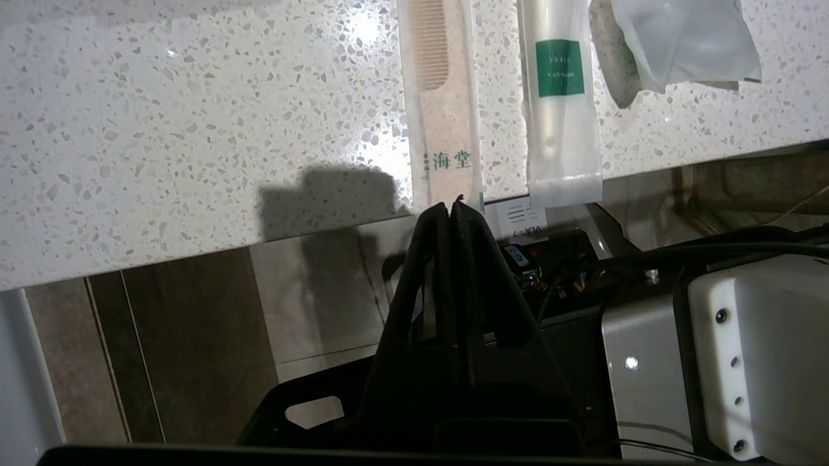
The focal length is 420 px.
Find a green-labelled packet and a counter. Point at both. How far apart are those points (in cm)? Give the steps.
Green-labelled packet: pixel (560, 97), depth ≈ 22.2 cm
Counter: pixel (195, 116), depth ≈ 21.2 cm
Difference in the image plane ≈ 18.8 cm
Depth difference = 22.2 - 21.2 = 1.0 cm
Distance = sqrt(difference in the image plane^2 + depth difference^2) = sqrt(18.8^2 + 1.0^2) = 18.8 cm
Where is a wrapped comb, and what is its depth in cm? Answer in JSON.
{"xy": [442, 123], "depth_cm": 22.3}
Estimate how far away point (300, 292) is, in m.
1.109
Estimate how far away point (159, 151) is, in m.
0.212
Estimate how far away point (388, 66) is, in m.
0.220
